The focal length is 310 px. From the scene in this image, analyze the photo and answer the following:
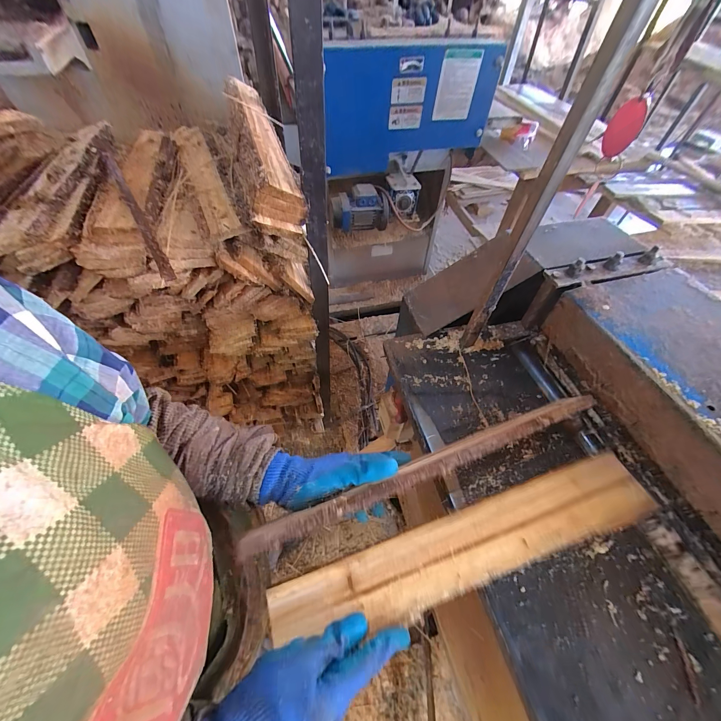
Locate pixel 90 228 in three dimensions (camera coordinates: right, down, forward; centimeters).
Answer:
(-39.1, -19.1, 44.3)

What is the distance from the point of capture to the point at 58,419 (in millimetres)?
172

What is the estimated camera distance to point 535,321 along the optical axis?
0.577m

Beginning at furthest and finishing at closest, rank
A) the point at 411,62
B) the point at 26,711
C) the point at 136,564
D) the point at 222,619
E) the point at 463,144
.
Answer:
the point at 463,144 > the point at 411,62 > the point at 222,619 > the point at 136,564 > the point at 26,711

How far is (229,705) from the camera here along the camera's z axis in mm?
252

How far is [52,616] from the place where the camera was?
0.444 feet

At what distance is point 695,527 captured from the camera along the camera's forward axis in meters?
0.404

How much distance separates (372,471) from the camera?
1.176 ft

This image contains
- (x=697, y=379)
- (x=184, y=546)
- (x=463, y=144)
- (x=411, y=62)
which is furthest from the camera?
(x=463, y=144)

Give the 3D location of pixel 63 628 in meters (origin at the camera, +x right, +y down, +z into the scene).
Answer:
(-0.136, 0.123, 0.140)

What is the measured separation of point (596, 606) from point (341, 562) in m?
0.297

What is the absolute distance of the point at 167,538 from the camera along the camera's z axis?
0.686ft

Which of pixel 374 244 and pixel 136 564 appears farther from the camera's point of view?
pixel 374 244

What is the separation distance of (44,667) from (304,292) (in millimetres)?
548

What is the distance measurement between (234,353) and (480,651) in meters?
0.827

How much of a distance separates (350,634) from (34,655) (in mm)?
249

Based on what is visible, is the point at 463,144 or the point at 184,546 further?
the point at 463,144

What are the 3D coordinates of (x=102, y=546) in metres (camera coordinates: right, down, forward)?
(-0.136, 0.098, 0.161)

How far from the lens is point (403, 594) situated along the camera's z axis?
33.0 cm

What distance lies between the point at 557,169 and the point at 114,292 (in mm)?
645

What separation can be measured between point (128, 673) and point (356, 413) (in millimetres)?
1209

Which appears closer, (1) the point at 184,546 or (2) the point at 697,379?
(1) the point at 184,546

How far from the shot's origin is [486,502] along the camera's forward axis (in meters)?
0.395
